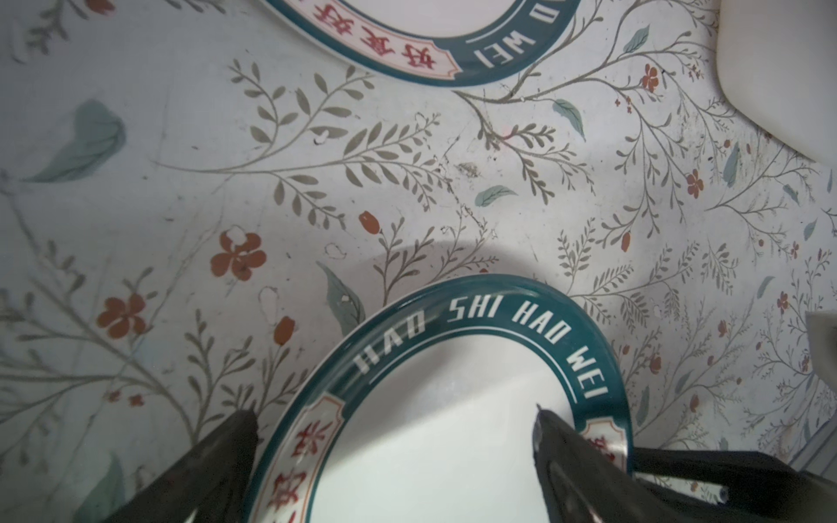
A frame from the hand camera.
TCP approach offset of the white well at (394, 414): 0.015 meters
